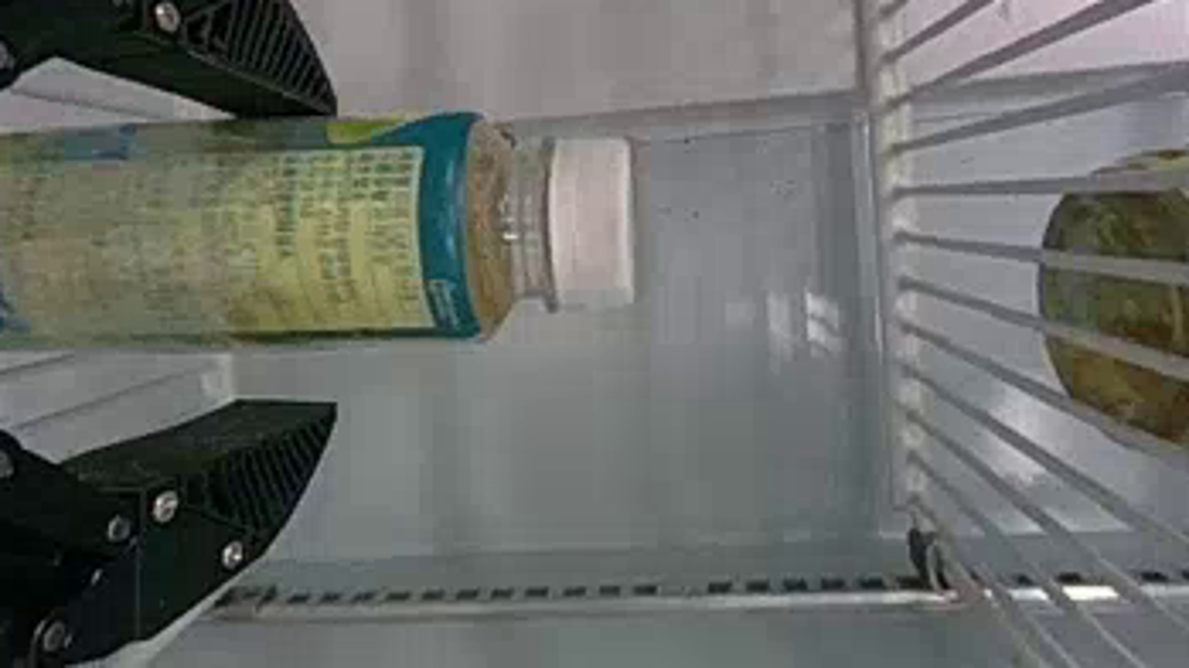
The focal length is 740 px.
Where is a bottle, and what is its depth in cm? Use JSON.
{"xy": [236, 233], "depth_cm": 15.7}
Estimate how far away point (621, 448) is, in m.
0.313
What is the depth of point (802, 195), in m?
0.304
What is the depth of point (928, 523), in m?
0.275
